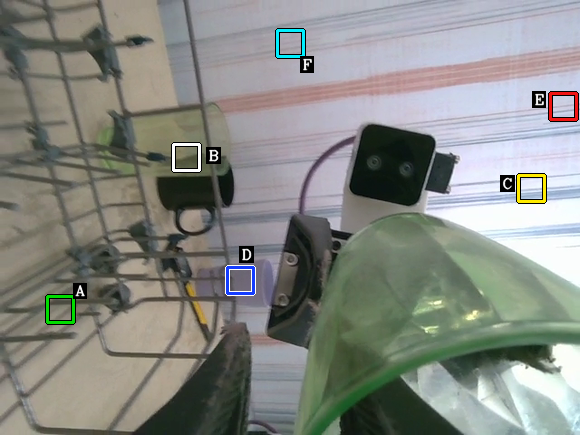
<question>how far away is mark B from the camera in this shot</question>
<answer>38.6 centimetres.</answer>
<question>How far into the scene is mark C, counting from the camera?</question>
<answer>63.8 centimetres.</answer>
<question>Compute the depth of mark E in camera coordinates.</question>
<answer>58.8 centimetres.</answer>
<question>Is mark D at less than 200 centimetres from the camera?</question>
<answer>Yes.</answer>
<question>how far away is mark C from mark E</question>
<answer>14.4 centimetres.</answer>
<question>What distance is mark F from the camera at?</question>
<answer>61.8 centimetres.</answer>
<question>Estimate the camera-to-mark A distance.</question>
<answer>34.3 centimetres.</answer>
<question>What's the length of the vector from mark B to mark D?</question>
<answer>29.3 centimetres.</answer>
